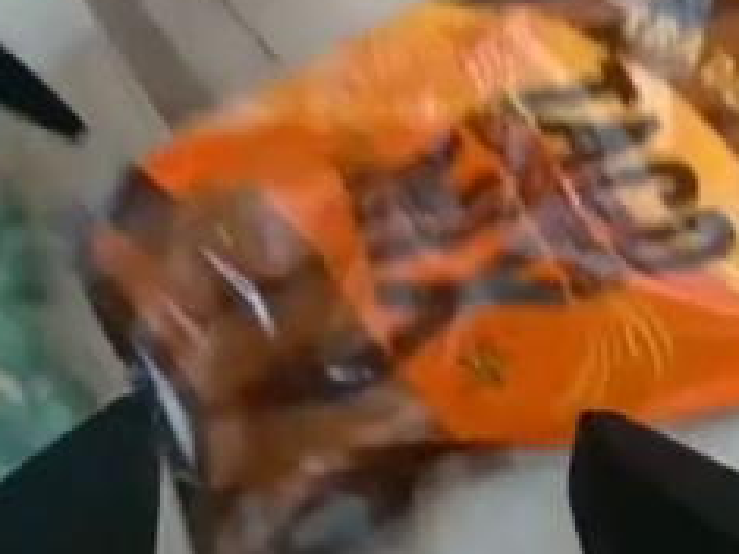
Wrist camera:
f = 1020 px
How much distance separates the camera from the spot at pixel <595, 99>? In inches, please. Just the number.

5.9

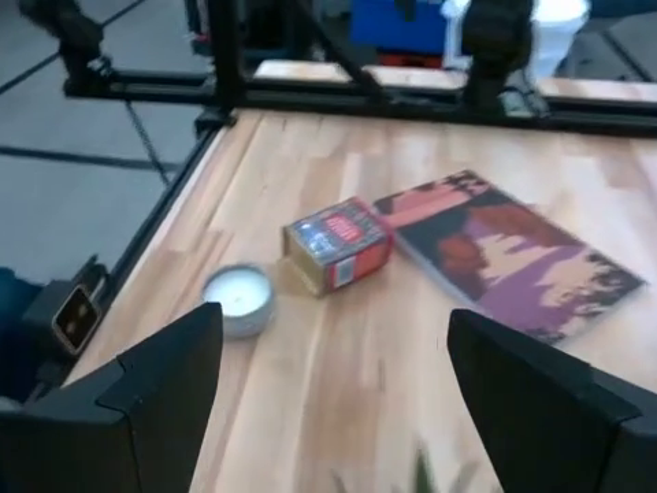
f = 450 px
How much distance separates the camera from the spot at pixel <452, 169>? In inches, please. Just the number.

22.0

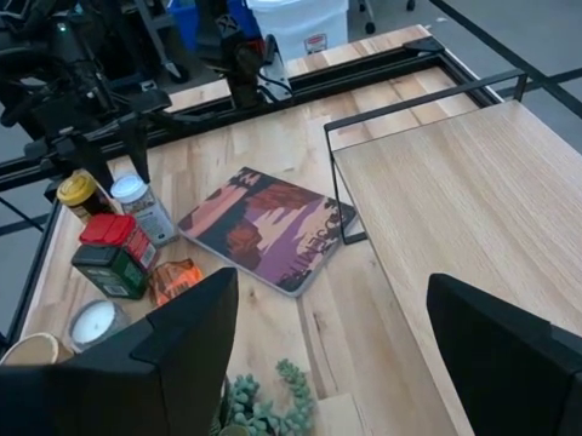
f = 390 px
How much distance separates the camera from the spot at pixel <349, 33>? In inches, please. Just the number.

96.4

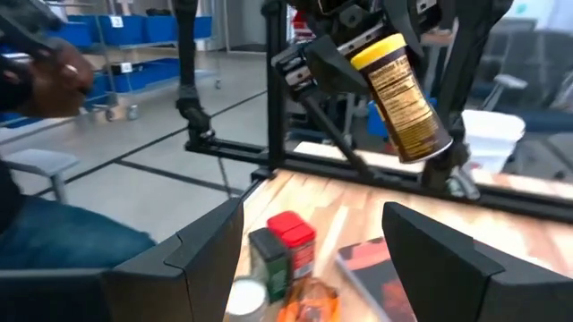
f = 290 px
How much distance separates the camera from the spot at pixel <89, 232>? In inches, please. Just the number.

27.1

